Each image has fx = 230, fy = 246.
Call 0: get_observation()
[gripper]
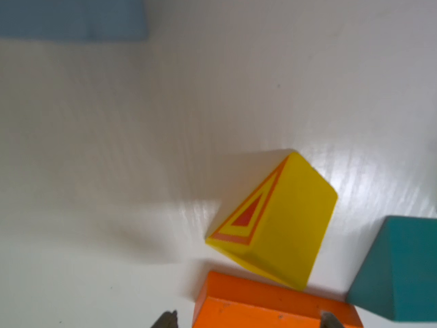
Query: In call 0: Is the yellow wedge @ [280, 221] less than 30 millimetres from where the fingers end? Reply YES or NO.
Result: NO
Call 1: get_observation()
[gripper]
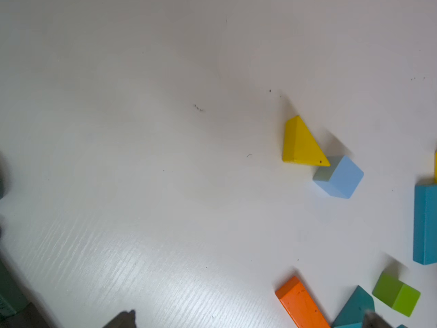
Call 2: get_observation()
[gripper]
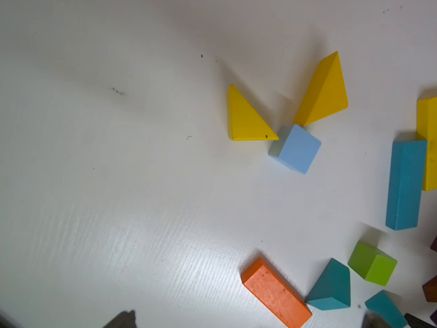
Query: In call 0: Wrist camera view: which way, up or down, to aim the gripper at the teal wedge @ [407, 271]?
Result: up
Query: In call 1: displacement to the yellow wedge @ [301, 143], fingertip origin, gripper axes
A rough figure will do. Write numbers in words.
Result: forty-eight millimetres right, thirty-three millimetres up and one hundred forty-three millimetres forward
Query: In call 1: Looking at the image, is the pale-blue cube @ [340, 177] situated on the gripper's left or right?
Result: right
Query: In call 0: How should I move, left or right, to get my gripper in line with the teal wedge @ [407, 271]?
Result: right
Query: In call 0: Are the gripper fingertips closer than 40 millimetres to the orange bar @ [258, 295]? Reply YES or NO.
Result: YES
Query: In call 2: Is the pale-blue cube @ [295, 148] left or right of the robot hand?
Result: right
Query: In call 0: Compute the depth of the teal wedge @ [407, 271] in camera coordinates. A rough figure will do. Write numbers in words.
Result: ninety-eight millimetres
